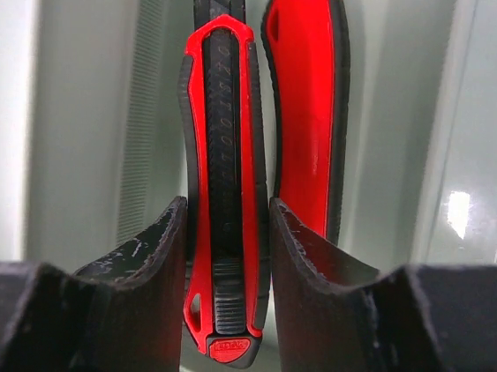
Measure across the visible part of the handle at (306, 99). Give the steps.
True size ≈ 3.5 cm
Endpoints: (275, 102), (347, 97)
Size in the image = √((347 − 275)² + (102 − 97)²) = 72 px
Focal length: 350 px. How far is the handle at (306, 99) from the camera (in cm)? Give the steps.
Distance from the camera = focal length × true size / size in the image = 350 × 3.5 / 72 = 17.0 cm
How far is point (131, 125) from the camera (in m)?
0.159
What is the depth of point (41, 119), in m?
0.117
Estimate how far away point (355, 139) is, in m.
0.169
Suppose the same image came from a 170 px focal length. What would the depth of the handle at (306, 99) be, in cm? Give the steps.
Distance from the camera = focal length × true size / size in the image = 170 × 3.5 / 72 = 8.3 cm
